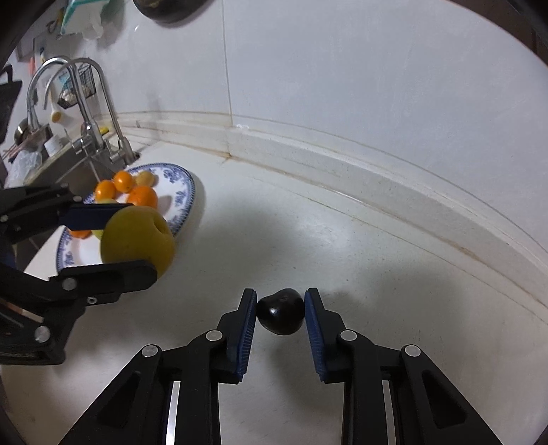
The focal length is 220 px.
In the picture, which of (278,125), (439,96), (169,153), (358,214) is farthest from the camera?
(169,153)

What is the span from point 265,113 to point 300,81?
0.07 meters

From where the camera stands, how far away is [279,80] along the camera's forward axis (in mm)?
207

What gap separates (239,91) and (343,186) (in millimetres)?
179

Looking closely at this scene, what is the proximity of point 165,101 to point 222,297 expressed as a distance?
0.37m

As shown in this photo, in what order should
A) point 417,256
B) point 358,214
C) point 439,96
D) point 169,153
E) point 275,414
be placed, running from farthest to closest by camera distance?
point 169,153
point 358,214
point 417,256
point 439,96
point 275,414

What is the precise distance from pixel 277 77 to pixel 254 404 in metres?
0.30

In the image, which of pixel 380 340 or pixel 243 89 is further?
pixel 243 89

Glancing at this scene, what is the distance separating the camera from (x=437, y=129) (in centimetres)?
14.5

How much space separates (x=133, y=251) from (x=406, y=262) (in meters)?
0.22

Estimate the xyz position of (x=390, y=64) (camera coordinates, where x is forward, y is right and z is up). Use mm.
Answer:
(134, 100, 143)

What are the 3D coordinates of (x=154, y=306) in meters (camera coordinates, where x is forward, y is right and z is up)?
(0.155, -0.102, -0.069)

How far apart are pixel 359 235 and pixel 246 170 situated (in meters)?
0.17

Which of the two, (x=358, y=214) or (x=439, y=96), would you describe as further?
(x=358, y=214)

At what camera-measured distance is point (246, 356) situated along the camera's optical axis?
0.246 ft

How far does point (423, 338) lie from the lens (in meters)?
0.13

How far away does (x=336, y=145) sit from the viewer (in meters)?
0.22

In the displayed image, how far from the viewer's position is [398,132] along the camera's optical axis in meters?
0.17

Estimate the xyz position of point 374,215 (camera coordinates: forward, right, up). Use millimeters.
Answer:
(221, 110, 9)

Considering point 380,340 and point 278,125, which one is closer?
point 380,340

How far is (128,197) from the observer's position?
0.21 meters

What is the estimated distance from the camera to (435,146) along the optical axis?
157 mm

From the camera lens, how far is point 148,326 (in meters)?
0.14
